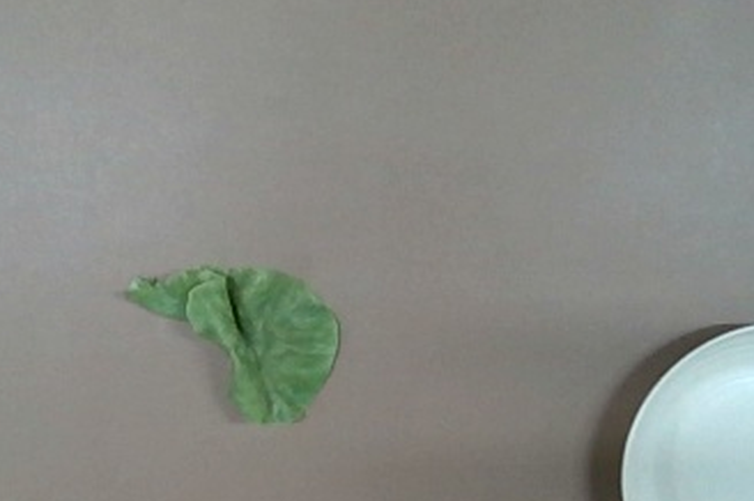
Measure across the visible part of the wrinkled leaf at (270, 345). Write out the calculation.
Actual size ≈ 11.9 cm
Endpoints: (195, 267), (316, 393)
Size in pixels = √((316 − 195)² + (393 − 267)²) = 175 px
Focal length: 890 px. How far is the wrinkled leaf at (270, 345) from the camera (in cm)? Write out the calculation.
Distance from the camera = focal length × actual size / size in pixels = 890 × 11.9 / 175 = 60.5 cm
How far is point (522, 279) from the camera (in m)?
0.60
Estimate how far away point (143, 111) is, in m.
0.59
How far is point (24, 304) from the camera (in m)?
0.61
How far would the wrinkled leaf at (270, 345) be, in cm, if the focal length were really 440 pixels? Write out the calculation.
Distance from the camera = focal length × actual size / size in pixels = 440 × 11.9 / 175 = 29.9 cm
